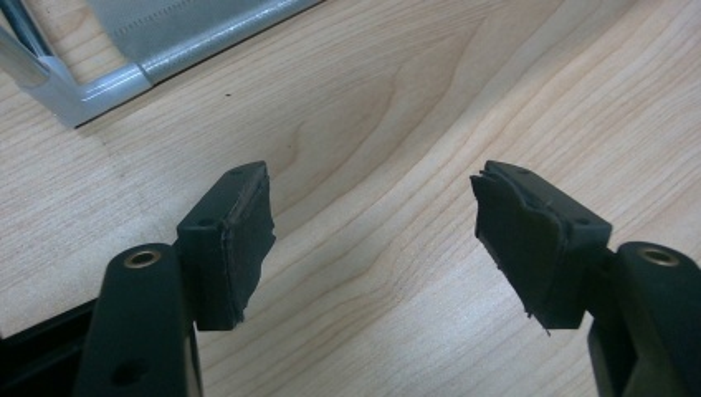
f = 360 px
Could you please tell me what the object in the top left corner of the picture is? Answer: It appears to be part of a grey object with a tubular frame and a flat grey panel, though I can't tell exactly what it is.
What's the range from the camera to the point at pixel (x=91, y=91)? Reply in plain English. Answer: The point at pixel (x=91, y=91) is at a depth of 13.7 centimeters.
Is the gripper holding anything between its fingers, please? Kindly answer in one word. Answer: No
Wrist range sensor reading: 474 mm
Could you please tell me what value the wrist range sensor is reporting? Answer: The wrist range sensor is reporting 474 mm.
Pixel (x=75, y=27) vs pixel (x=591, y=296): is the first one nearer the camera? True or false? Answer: false
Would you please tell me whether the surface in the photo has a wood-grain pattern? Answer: Yes, the surface has a light wood-grain pattern.
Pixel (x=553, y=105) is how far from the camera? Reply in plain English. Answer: The picture puts pixel (x=553, y=105) at a depth of 17.2 centimeters.
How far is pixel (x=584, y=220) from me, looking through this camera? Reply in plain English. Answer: The picture puts pixel (x=584, y=220) at a depth of 7.3 centimeters.
